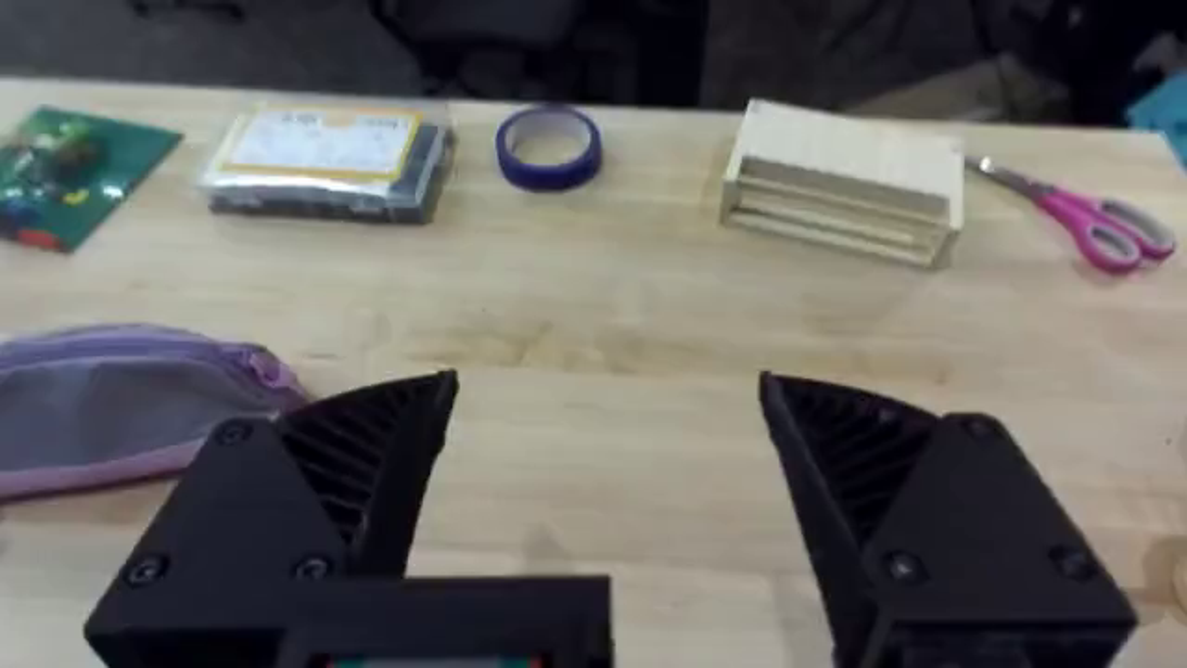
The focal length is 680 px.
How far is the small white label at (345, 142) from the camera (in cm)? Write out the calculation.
True size: about 15.0 cm
Edge pixels: (237, 137), (406, 145)
Size in pixels = sqrt((406 - 237)^2 + (145 - 137)^2) = 169 px
Distance = focal length * true size / size in pixels = 680 * 15.0 / 169 = 60.4 cm
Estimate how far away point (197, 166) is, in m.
0.63
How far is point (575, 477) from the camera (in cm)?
45.0
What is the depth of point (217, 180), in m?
0.56
